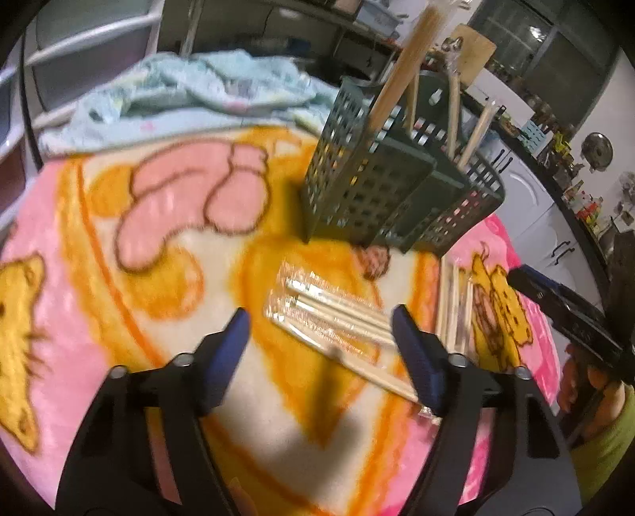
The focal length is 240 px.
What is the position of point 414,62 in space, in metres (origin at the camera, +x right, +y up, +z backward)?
(0.047, 0.092, -0.084)

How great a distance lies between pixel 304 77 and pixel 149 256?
1.171 feet

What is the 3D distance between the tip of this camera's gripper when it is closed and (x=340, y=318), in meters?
0.047

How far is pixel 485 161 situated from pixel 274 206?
22.6 centimetres

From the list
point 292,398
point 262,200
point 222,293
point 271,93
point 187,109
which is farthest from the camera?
point 271,93

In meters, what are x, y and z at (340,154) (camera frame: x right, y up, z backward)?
(0.016, 0.066, -0.156)

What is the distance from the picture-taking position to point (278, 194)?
0.224 metres

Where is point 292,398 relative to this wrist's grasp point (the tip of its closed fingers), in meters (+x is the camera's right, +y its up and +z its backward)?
(-0.015, -0.055, -0.001)

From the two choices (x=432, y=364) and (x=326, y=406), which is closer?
(x=432, y=364)

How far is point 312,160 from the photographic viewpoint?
21.2 centimetres

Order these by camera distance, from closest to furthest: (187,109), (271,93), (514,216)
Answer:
(187,109) < (271,93) < (514,216)

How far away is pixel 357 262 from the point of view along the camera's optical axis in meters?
0.213

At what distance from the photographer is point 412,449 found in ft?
0.428

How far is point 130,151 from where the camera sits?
0.185m

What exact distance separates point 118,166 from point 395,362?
1.014ft

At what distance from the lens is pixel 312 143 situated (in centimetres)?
30.0

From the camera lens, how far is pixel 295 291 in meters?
0.173

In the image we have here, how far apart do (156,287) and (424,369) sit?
15.8 centimetres

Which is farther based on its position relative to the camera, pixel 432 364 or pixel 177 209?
pixel 177 209

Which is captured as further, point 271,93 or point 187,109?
point 271,93

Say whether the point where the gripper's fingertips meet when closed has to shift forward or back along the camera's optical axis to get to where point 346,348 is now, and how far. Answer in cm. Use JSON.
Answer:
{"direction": "forward", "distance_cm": 3.3}

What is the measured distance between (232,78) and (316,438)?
1.397 feet

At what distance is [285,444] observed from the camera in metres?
0.113

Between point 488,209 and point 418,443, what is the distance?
22.2cm

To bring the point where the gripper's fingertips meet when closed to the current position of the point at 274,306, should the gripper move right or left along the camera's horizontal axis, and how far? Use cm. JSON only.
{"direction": "left", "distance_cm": 2.9}

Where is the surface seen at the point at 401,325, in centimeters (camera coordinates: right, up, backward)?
(3.7, -3.2, -10.1)

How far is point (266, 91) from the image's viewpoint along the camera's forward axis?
0.276 m
